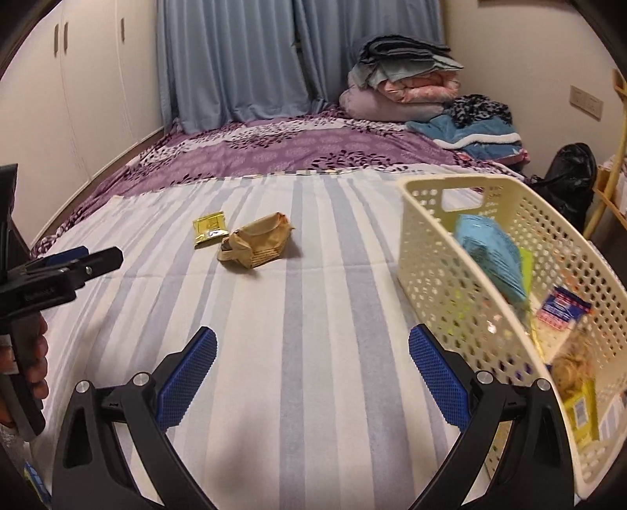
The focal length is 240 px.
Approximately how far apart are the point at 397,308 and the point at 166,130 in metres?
1.64

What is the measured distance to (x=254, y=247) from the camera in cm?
26.7

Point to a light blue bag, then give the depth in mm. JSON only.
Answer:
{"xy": [492, 253], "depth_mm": 156}

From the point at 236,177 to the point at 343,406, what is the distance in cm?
67.3

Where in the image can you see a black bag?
(570,177)

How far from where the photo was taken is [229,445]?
0.13 meters

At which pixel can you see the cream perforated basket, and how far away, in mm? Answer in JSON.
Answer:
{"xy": [439, 271], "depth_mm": 156}

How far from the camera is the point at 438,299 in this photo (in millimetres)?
166

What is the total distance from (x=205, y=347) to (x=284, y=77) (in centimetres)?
149.8

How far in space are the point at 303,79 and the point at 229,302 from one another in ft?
4.50

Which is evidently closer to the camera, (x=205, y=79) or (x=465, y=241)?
(x=465, y=241)

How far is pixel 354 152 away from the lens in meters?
0.79

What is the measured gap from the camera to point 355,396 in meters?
0.16

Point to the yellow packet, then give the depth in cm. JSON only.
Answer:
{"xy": [210, 228], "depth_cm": 32.4}

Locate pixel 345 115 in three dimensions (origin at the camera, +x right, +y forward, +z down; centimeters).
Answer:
(18.3, 116.6, -79.6)

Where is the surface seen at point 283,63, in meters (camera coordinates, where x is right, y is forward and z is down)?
(-0.169, 1.046, -1.120)

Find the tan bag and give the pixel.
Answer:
(257, 245)

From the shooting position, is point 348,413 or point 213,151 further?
point 213,151

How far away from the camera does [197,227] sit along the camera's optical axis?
333mm

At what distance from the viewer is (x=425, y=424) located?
13.5 cm

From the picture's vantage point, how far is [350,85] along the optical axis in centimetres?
113.5

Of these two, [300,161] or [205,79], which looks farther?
[205,79]
